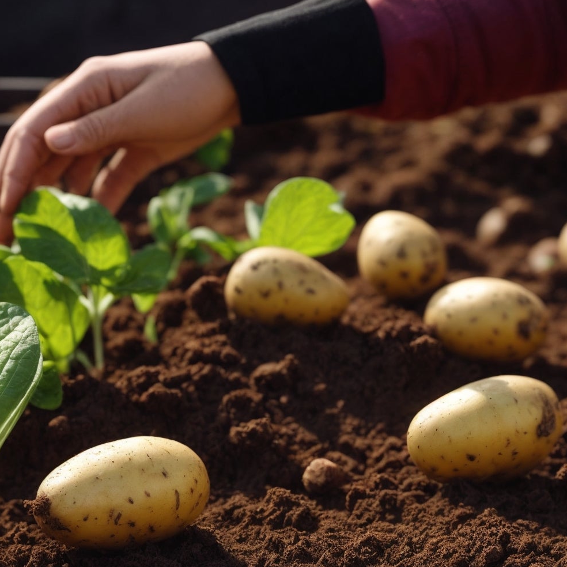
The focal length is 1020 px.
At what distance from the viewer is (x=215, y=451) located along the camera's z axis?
6.39 ft

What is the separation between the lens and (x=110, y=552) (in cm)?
172

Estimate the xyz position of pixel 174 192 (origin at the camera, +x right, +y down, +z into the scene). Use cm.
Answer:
(-27, -23, 256)

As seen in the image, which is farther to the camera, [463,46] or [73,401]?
[463,46]

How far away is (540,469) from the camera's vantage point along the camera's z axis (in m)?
1.98

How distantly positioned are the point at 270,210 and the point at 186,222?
1.16 feet

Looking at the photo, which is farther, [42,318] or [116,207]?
[116,207]

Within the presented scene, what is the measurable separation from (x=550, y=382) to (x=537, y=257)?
0.78 meters

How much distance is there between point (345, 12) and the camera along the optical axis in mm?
2356

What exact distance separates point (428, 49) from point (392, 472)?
1.01 metres

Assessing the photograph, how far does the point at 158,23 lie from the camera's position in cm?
407

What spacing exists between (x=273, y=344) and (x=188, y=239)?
0.39 m

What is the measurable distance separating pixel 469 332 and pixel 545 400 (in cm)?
33

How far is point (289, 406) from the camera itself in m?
2.09

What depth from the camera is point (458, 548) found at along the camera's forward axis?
1.73 meters

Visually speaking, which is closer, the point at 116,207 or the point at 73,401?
the point at 73,401

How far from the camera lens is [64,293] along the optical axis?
2.07 meters

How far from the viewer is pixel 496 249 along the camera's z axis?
308cm

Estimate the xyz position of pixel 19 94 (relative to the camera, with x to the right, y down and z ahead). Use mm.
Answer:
(-898, -642, 3436)

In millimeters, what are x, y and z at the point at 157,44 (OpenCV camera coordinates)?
(-507, -962, 4101)

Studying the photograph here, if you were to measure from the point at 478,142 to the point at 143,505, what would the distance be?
225 centimetres
